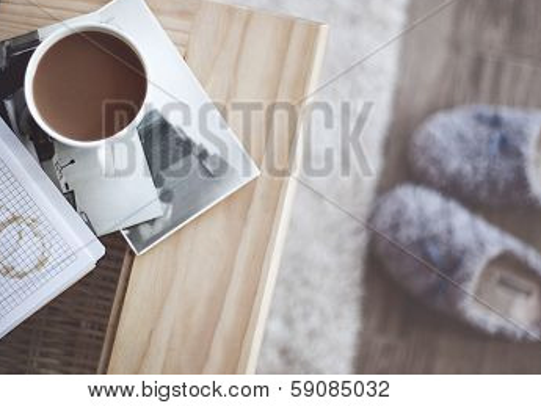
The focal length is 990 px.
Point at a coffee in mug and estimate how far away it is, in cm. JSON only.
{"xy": [85, 85], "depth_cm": 70.0}
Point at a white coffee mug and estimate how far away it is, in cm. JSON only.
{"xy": [77, 143], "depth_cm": 69.0}
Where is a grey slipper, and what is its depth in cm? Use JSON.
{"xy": [466, 265], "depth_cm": 100.1}
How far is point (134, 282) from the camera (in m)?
0.74
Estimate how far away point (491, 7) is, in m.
1.08
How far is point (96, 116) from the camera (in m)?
0.70
